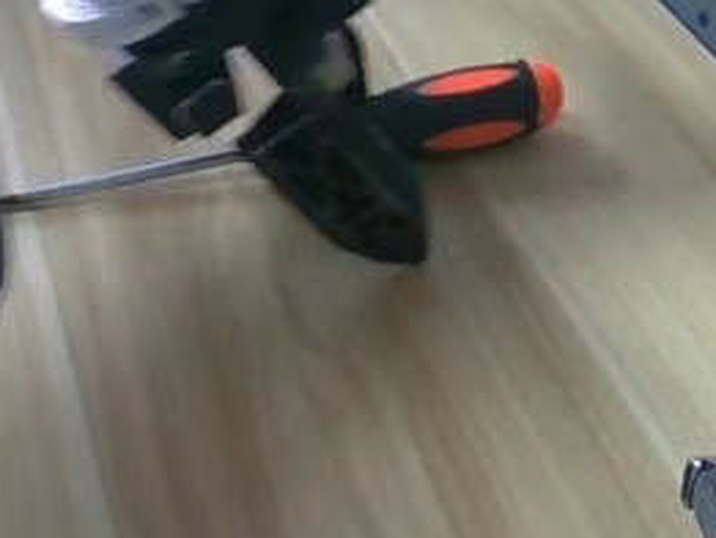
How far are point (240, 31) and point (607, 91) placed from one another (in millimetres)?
169

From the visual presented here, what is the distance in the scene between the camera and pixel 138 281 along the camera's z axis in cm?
32.5

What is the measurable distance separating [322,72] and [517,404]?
0.101 metres

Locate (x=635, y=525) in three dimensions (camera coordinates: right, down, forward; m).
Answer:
(0.067, 0.063, 0.267)

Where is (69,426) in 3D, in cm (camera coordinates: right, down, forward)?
(-7.8, 4.2, 28.5)

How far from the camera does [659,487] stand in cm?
27.6

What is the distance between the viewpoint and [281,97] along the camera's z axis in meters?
0.269

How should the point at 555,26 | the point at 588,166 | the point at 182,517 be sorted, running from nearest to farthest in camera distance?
the point at 182,517 < the point at 588,166 < the point at 555,26

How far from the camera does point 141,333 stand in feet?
1.017

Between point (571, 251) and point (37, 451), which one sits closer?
point (37, 451)

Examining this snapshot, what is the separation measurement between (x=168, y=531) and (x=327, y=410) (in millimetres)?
55

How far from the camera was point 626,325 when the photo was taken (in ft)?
1.036

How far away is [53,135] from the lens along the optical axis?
1.234 ft

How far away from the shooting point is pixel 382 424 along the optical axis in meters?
0.288

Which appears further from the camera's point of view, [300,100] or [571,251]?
[571,251]

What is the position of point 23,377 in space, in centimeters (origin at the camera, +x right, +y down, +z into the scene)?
(-9.4, 3.0, 29.7)

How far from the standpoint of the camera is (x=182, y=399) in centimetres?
29.3

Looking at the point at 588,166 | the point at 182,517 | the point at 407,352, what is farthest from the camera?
the point at 588,166

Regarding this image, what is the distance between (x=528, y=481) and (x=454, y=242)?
8.9cm

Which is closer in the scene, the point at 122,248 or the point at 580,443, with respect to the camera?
the point at 580,443

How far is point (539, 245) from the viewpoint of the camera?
13.31 inches

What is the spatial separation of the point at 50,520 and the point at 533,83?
0.656 feet

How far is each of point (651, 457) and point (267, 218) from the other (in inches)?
5.40
